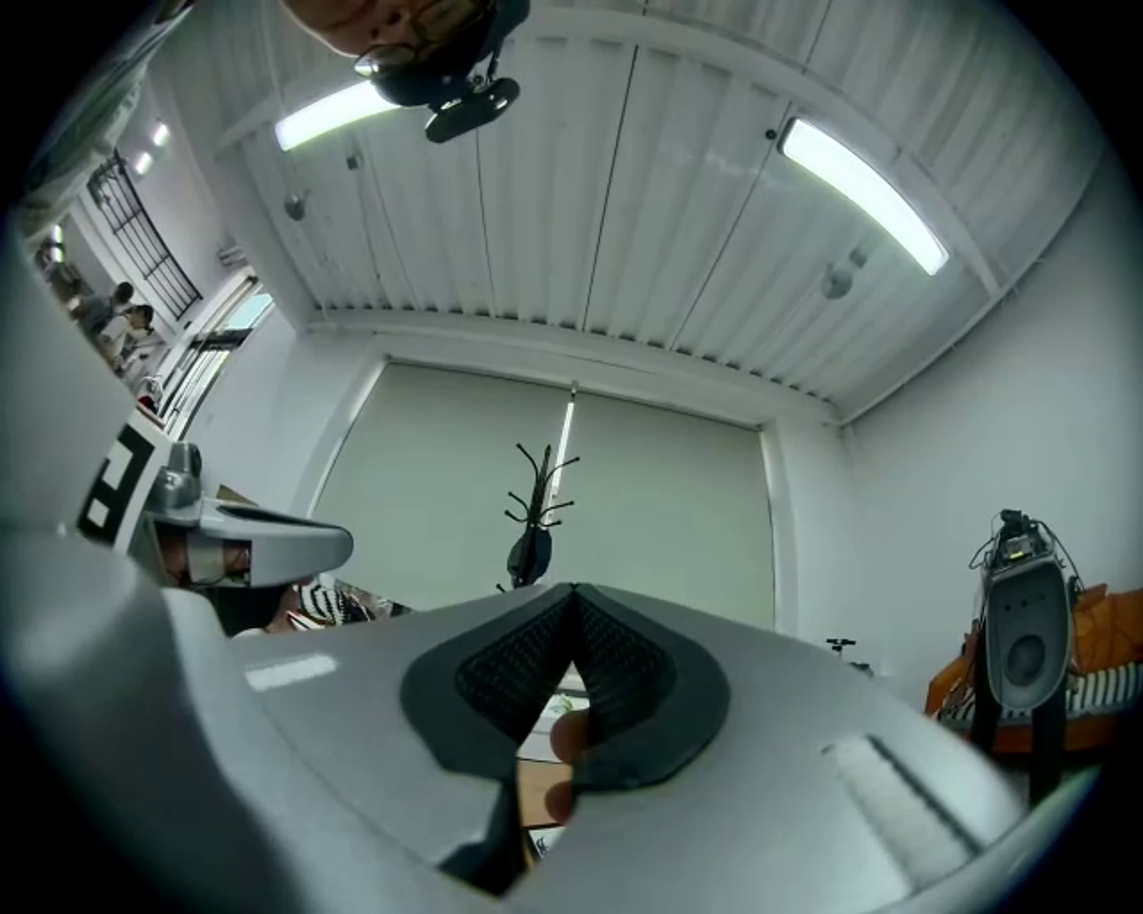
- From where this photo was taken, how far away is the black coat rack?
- 1078 millimeters.
